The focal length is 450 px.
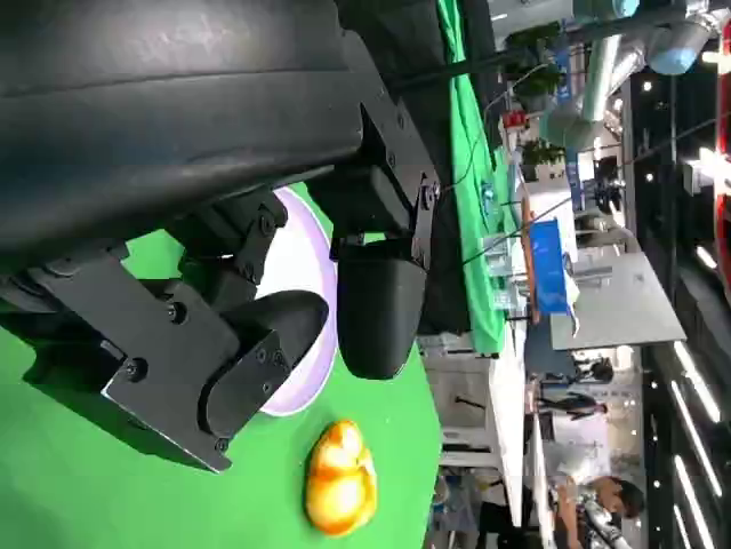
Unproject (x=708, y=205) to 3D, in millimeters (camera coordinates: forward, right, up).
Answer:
(4776, 3620, 764)

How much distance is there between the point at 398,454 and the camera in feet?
2.032

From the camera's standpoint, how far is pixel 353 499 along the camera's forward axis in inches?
16.08

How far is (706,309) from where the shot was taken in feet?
14.620

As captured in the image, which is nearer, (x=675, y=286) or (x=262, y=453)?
(x=262, y=453)

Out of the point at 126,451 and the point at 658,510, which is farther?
the point at 658,510

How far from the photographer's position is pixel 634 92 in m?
4.743

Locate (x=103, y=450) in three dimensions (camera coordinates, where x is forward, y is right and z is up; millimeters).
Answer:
(241, -145, -95)

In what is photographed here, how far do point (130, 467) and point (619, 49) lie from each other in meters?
1.596

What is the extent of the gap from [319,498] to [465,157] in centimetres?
76.0

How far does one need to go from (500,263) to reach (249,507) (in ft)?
2.635

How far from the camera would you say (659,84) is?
15.153ft

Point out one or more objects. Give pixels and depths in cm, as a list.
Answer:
- plate (310, 383): 41.6 cm

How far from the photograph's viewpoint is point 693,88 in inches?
176.65

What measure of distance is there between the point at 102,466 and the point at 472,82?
3.406 ft

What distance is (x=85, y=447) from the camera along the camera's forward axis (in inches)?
9.18

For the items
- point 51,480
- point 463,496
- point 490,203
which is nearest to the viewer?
point 51,480

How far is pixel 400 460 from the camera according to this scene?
2.053 feet
